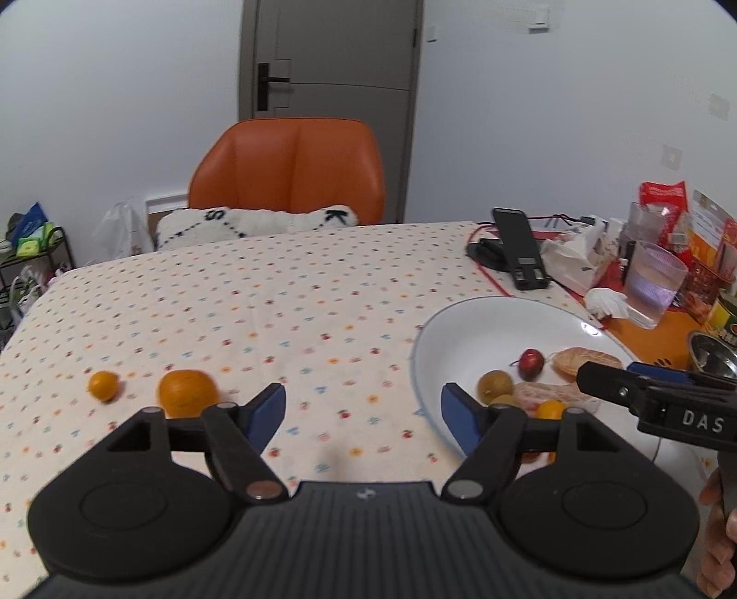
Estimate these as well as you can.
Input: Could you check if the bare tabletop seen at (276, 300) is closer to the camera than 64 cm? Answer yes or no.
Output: yes
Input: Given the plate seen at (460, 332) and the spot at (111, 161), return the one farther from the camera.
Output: spot at (111, 161)
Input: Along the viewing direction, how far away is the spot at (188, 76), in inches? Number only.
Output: 44.8
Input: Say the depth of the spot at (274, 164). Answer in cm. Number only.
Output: 75.3
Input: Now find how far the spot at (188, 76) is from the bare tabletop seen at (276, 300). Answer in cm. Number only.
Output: 148.9
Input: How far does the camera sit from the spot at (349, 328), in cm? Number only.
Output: 31.5
